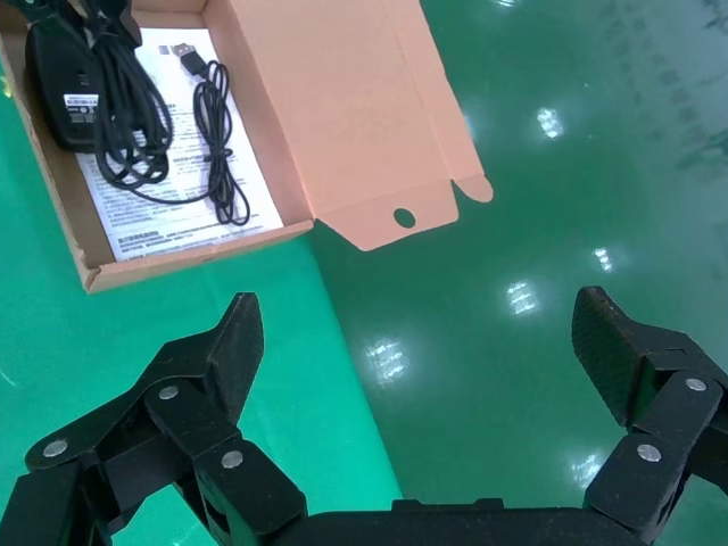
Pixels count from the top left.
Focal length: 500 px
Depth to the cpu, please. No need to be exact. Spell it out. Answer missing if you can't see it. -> missing
